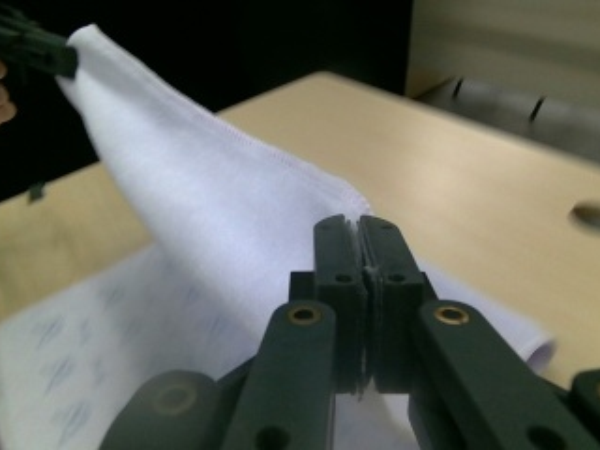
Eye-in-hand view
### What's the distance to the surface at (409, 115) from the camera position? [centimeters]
roughly 60.4 centimeters

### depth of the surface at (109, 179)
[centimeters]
roughly 58.5 centimeters

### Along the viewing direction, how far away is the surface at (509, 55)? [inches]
roughly 54.5 inches

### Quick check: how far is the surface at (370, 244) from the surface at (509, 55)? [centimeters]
roughly 158.9 centimeters

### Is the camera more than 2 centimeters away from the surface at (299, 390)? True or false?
true

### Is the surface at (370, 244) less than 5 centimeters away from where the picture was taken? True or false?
false

